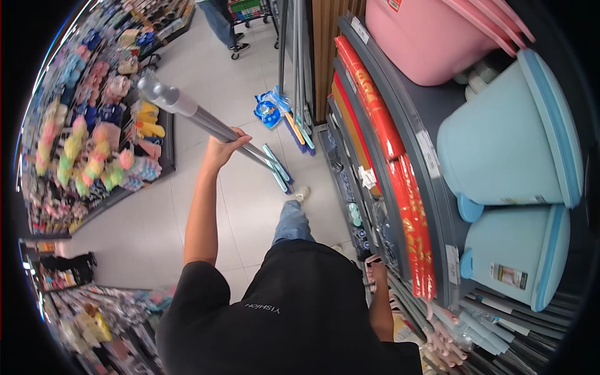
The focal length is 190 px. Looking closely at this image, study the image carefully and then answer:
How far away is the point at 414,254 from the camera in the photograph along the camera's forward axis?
49.3 centimetres

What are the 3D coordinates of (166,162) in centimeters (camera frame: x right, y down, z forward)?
(-138.4, -26.5, 147.5)

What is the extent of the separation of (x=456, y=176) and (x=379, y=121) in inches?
10.37

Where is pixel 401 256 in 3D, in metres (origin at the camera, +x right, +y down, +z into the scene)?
(0.306, 0.221, 0.554)

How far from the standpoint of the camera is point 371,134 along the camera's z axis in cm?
58.8

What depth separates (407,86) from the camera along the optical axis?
1.217 feet

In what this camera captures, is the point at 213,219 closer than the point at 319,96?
Yes

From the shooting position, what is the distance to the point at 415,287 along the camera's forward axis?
1.666 feet

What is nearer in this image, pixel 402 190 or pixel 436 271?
pixel 436 271

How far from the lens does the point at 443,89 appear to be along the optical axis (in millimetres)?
368

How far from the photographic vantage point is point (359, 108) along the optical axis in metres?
0.597

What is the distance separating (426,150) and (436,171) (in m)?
0.048

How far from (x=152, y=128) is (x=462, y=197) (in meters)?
2.322

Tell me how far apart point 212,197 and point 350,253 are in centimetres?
113.0

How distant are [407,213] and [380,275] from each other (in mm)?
299

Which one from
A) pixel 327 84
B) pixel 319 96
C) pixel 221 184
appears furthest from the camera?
pixel 221 184

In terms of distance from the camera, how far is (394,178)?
0.525m

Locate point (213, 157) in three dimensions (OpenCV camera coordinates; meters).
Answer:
(-0.217, -0.074, 0.393)

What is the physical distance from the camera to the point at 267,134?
1.596m

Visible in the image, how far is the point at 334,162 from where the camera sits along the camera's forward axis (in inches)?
51.62

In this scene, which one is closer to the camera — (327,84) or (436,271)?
(436,271)

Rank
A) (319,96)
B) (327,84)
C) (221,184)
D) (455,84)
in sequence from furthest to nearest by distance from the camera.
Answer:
(221,184), (319,96), (327,84), (455,84)

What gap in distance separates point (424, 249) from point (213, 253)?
1.843 ft
